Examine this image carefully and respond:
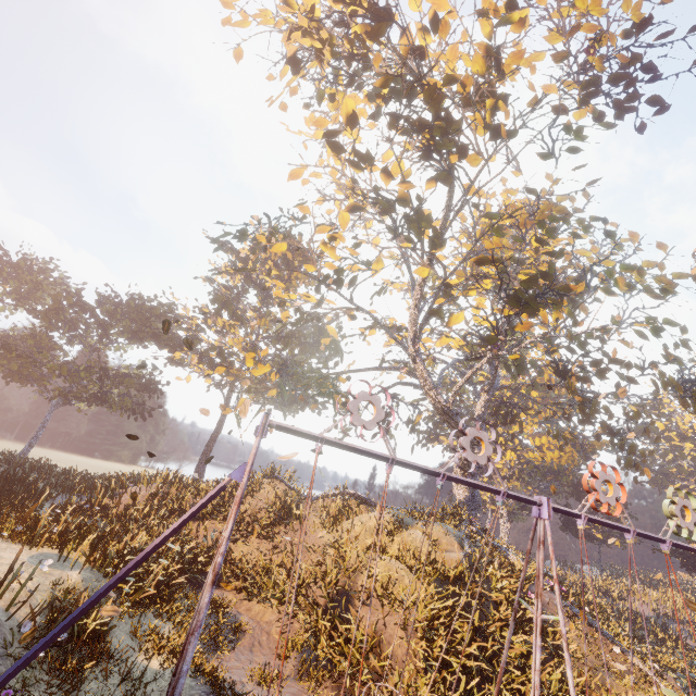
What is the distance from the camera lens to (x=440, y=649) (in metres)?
11.1

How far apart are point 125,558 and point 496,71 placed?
76.7 feet

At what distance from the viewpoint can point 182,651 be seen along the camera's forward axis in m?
5.50

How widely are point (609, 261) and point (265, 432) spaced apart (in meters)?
18.9

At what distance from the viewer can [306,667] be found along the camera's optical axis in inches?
420

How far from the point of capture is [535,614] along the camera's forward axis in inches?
260

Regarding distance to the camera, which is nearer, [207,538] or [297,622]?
[297,622]

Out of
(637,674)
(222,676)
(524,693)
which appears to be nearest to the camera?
(222,676)

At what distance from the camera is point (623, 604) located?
35.2 meters

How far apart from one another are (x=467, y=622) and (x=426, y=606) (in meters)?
1.70

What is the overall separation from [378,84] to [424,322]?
11.7 meters

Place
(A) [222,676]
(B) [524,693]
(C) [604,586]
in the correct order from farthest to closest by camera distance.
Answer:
(C) [604,586] → (B) [524,693] → (A) [222,676]

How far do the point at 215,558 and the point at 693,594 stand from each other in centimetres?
6111

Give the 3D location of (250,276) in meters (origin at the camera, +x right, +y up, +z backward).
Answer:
(-11.43, 8.37, -40.88)

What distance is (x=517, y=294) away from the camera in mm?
15664

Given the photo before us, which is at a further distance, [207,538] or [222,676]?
[207,538]

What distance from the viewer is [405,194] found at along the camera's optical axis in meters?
16.5

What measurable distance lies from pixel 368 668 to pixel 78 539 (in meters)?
10.7

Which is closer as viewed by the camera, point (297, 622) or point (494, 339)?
point (297, 622)

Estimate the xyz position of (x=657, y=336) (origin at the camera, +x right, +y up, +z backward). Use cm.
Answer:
(1477, 54, -1661)

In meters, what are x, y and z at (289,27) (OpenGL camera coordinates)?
(-2.38, 13.11, -14.25)

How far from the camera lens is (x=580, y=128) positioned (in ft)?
40.9

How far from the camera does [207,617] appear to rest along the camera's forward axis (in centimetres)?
1170
